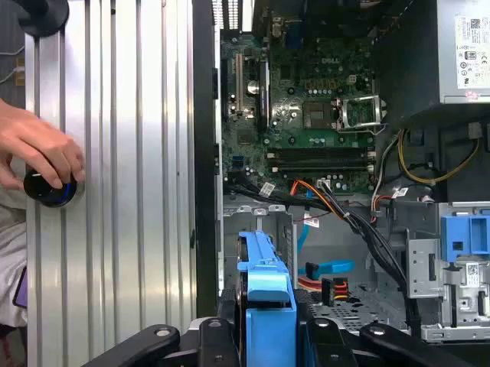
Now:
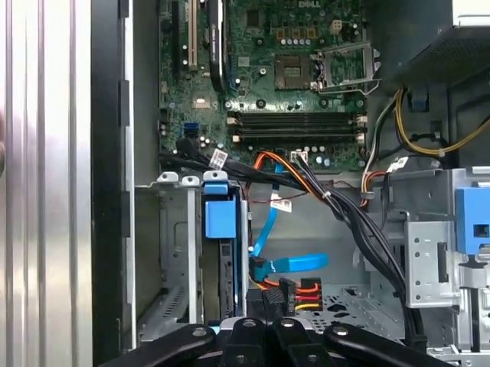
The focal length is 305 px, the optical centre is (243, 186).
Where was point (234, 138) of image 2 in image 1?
[273, 169]
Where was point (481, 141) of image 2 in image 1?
[463, 173]
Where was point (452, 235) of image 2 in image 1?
[438, 248]
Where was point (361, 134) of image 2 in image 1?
[371, 166]
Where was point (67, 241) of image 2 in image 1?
[136, 249]
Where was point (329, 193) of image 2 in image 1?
[348, 214]
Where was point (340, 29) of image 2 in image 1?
[354, 82]
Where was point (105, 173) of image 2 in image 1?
[205, 208]
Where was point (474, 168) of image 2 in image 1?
[453, 203]
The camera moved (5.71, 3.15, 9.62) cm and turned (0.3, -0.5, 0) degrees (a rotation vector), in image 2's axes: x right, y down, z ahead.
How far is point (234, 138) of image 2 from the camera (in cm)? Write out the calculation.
In image 1: (273, 169)
Lens distortion: small
Without the rotation = (273, 169) rotated by (-0.3, 0.5, 0) degrees = (276, 171)
Shift in x = 276 - 234 = 42 px
Pixels from centre = 276 - 243 = 33 px
Depth = (focal length * move right - pixels from centre * move ahead) / shift = (305 * 5.71 - 33 * 9.62) / 42 = (1741.55 - 317.46) / 42 = 1424.09 / 42 = 33.9 cm
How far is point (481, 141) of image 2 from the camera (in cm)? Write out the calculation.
In image 1: (463, 173)
Lens distortion: small
Without the rotation = (463, 173) rotated by (-0.3, 0.5, 0) degrees = (467, 175)
Shift in y = 175 - 141 = 34 px
Pixels from centre = 175 - 186 = -11 px
Depth = (focal length * move down - pixels from centre * move ahead) / shift = (305 * 3.15 - (-11) * 9.62) / 34 = (960.75 - (-105.82)) / 34 = 1066.57 / 34 = 31.4 cm
